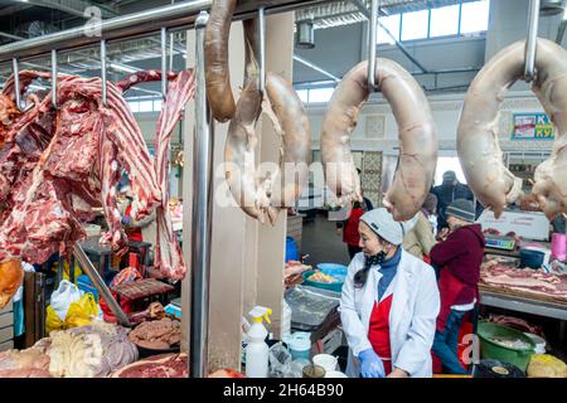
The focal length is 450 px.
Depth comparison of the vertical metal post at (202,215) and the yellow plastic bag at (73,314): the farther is the yellow plastic bag.
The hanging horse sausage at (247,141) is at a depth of 103.2 cm.
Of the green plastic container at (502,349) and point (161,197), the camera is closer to point (161,197).
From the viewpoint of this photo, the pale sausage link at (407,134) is 84.2 cm away.
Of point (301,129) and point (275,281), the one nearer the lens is point (301,129).
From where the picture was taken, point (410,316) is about 207.0 cm away.
